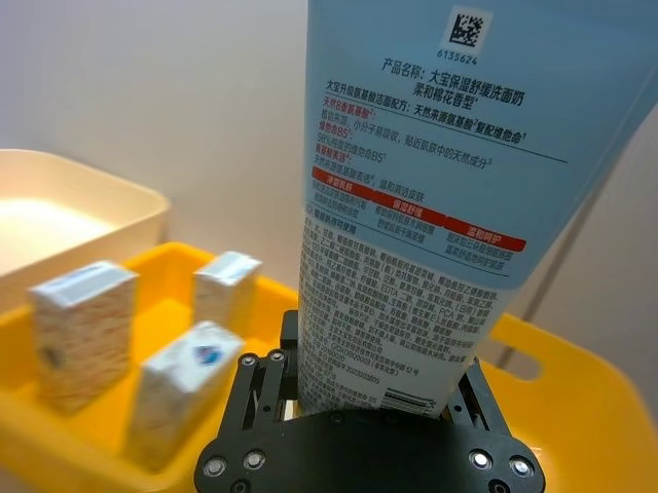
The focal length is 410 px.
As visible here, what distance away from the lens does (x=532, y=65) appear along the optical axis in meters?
0.074

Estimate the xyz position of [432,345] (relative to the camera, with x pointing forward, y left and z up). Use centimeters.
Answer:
(11.0, -2.8, -2.7)

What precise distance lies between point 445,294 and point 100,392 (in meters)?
0.321

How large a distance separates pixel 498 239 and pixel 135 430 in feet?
0.839

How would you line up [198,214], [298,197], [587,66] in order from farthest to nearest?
[198,214], [298,197], [587,66]

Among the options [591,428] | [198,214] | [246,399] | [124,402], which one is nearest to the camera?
[246,399]

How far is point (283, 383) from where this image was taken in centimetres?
14.1

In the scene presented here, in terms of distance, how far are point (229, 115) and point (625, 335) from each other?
0.493 metres

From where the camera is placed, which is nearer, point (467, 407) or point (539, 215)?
point (539, 215)

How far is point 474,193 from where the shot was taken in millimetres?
87

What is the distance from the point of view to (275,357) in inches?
5.84

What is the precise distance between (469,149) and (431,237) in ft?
0.073

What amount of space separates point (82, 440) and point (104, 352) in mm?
103

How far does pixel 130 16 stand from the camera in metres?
0.471

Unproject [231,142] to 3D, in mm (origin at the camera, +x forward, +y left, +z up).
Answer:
(483, 118, 124)

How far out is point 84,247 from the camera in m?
0.381

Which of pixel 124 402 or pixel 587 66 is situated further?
pixel 124 402

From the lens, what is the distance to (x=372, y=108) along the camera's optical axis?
89mm

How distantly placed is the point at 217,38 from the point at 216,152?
127 mm

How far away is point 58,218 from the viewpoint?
54.4 centimetres

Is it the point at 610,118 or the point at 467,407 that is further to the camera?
the point at 467,407

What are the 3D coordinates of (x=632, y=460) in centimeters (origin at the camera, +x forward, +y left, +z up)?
(30.2, -22.7, -16.2)

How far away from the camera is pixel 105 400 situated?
32.0 centimetres
